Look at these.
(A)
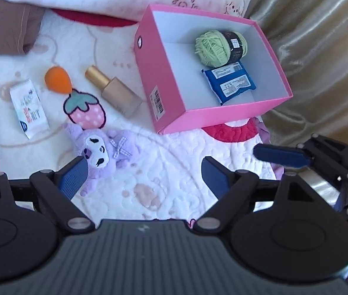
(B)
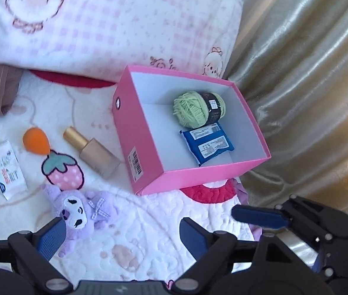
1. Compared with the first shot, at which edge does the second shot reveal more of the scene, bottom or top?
Top
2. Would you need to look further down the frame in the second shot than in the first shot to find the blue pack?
Yes
